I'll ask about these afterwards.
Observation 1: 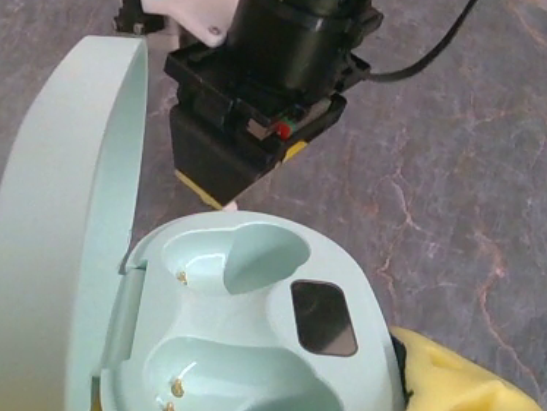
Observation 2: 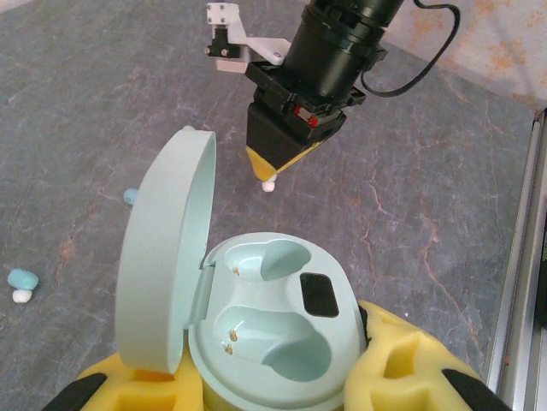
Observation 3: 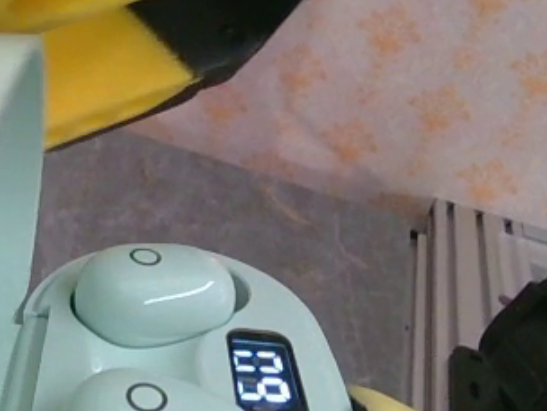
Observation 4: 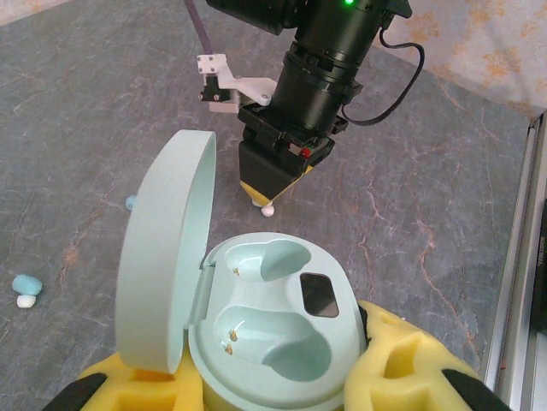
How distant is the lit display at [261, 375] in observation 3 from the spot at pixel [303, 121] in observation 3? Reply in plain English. The spot at pixel [303, 121] in observation 3 and the lit display at [261, 375] in observation 3 are 26.8 in apart.
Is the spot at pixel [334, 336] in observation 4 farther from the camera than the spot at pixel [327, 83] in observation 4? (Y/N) N
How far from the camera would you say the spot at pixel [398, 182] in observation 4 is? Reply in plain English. The camera is separated from the spot at pixel [398, 182] in observation 4 by 16.1 in.
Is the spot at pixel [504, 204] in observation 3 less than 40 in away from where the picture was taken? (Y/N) Y
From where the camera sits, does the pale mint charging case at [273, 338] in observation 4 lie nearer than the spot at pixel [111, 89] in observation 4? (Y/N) Y
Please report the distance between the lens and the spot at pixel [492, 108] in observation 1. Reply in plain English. Relative to the camera, the spot at pixel [492, 108] in observation 1 sits at a depth of 19.0 in.
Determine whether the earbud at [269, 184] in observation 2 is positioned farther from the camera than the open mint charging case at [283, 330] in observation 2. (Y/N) Y
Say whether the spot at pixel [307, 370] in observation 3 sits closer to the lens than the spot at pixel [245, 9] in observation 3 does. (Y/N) Y
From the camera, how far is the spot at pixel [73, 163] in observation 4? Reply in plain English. The camera is separated from the spot at pixel [73, 163] in observation 4 by 13.9 in.
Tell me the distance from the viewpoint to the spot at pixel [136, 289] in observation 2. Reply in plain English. The depth of the spot at pixel [136, 289] in observation 2 is 2.2 in.
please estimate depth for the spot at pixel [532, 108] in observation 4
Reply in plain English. Seen from the camera, the spot at pixel [532, 108] in observation 4 lies at a depth of 22.3 in.
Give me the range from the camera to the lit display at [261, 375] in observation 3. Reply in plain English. The lit display at [261, 375] in observation 3 sits 3.3 in from the camera.
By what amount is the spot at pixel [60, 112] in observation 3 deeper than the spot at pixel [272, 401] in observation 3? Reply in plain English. The spot at pixel [60, 112] in observation 3 is more remote from the camera than the spot at pixel [272, 401] in observation 3 by 2.2 in.
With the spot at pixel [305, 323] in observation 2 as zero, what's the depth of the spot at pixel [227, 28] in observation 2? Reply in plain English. The difference in camera distance, the spot at pixel [227, 28] in observation 2 minus the spot at pixel [305, 323] in observation 2, is 7.6 in.
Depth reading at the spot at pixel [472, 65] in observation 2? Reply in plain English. The spot at pixel [472, 65] in observation 2 has a depth from the camera of 22.7 in.
